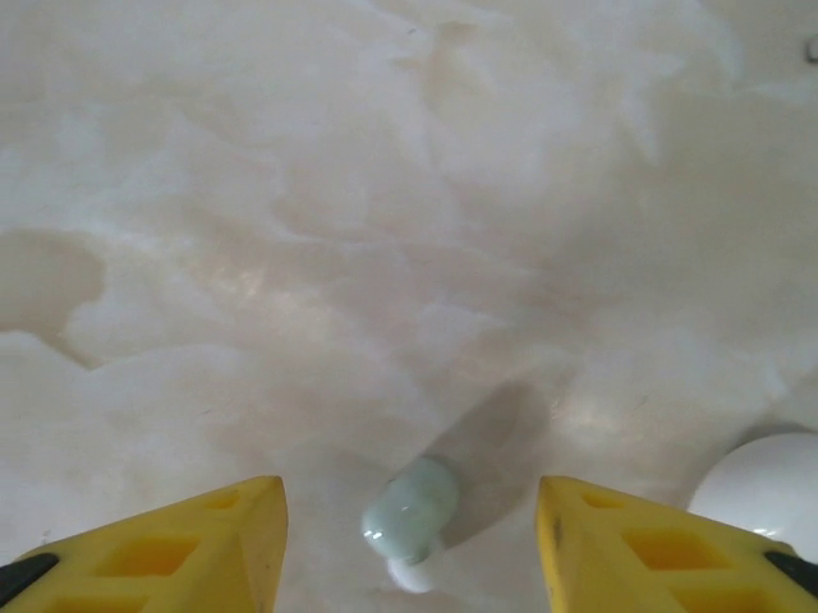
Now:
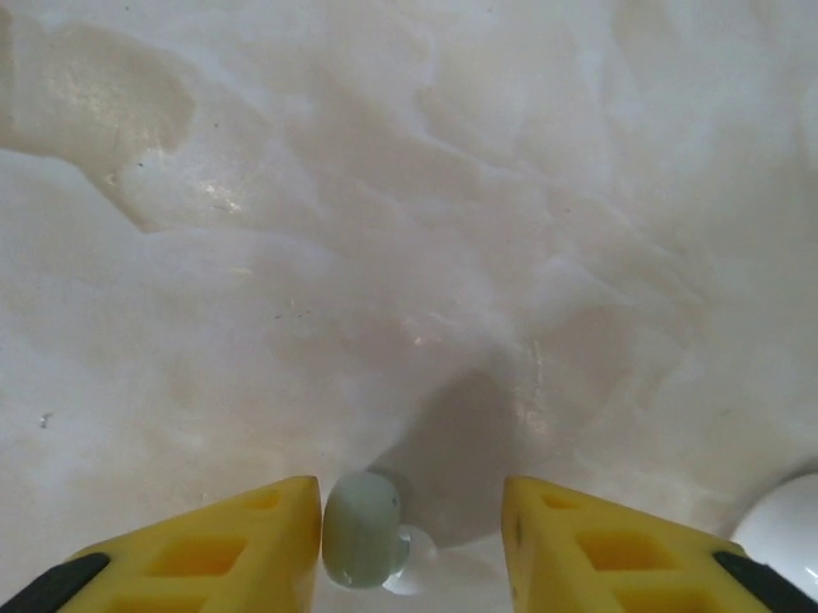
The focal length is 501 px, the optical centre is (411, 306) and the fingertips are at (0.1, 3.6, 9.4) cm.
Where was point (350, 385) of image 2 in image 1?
[277, 453]
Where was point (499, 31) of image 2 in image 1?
[328, 135]
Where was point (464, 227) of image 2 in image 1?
[341, 300]
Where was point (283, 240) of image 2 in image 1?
[197, 349]
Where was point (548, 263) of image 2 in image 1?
[424, 310]
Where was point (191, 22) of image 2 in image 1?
[89, 204]
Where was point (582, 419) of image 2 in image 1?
[504, 433]
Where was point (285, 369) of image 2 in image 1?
[222, 453]
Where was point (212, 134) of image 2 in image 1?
[123, 282]
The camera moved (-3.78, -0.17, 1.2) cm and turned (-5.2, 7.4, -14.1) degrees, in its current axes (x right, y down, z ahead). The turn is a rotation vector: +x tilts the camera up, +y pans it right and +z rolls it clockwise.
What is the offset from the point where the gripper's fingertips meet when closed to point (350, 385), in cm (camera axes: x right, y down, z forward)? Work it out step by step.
Match in image 1: (277, 453)
Lens distortion: small
With the camera's turn undone = (277, 453) rotated by (5.2, -7.4, 14.1) degrees = (181, 365)
Disparity in x = 181 - 350 = -169 px
Pixels from centre = 181 - 411 = -230 px
Depth = (focal length * move right - pixels from centre * move ahead) / disparity = (501 * (-3.78) - (-230) * 1.2) / (-169) = (-1893.78 - (-276)) / (-169) = -1617.78 / (-169) = 9.6 cm
Right of the camera = (x - centre x) * depth / focal length = (350 - 411) * 9.6 / 501 = -1.2 cm
Down from the camera = (y - centre y) * depth / focal length = (385 - 306) * 9.6 / 501 = 1.5 cm
From the fingertips = (right, down, depth) - fingertips = (-1.2, 1.5, 9.6) - (0.1, 3.6, 9.4) = (-1.3, -2.1, 0.2) cm
Would the fingertips close on that exact spot? maybe
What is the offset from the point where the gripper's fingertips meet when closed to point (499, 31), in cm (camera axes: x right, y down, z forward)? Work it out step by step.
Match in image 1: (328, 135)
Lens distortion: small
With the camera's turn undone = (328, 135) rotated by (5.2, -7.4, 14.1) degrees = (309, 53)
Disparity in x = 309 - 499 = -190 px
Pixels from centre = 309 - 411 = -102 px
Depth = (focal length * move right - pixels from centre * move ahead) / disparity = (501 * (-3.78) - (-102) * 1.2) / (-190) = (-1893.78 - (-122.4)) / (-190) = -1771.38 / (-190) = 9.3 cm
Right of the camera = (x - centre x) * depth / focal length = (499 - 411) * 9.3 / 501 = 1.6 cm
Down from the camera = (y - centre y) * depth / focal length = (31 - 306) * 9.3 / 501 = -5.1 cm
From the fingertips = (right, down, depth) - fingertips = (1.6, -5.1, 9.3) - (0.1, 3.6, 9.4) = (1.5, -8.7, -0.1) cm
Would the fingertips close on that exact spot? no
